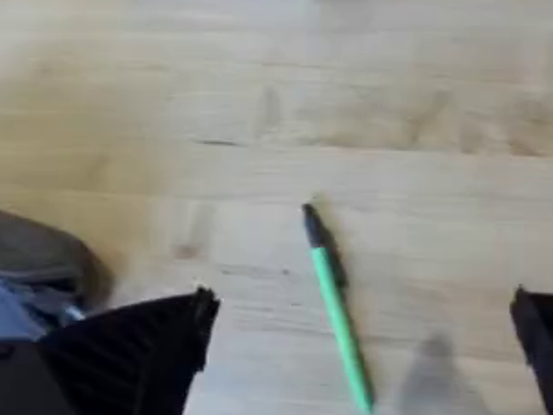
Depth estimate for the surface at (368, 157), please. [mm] The depth is 469mm.
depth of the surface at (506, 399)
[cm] The surface at (506, 399) sits about 40cm away.
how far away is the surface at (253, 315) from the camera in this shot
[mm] Close to 470mm.
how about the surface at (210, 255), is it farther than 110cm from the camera no
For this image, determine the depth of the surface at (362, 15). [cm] That's 50cm.
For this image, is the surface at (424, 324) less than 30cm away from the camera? no
